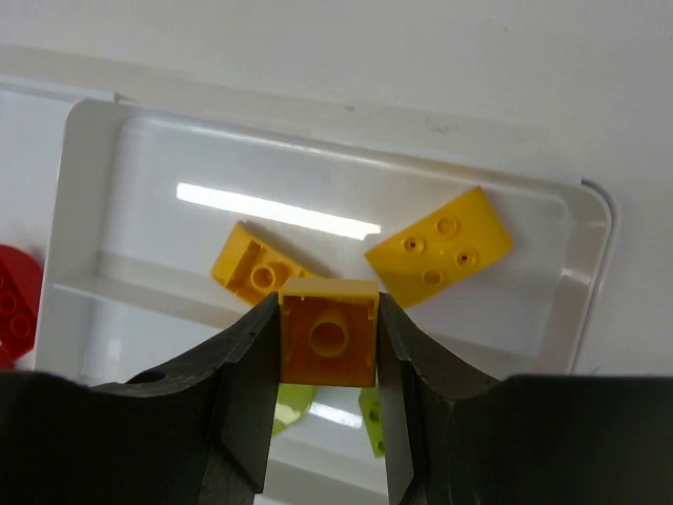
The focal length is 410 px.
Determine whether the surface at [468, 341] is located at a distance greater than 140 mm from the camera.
yep
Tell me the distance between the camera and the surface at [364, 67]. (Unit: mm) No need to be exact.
220 mm
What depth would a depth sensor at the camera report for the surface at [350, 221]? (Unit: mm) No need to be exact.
223 mm
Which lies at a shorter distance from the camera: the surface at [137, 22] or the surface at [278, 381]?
the surface at [278, 381]
